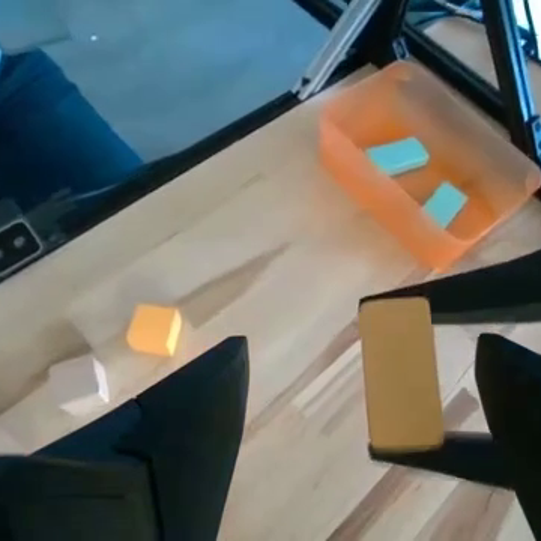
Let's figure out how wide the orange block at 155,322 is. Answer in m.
0.036

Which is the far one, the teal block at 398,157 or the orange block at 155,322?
teal block

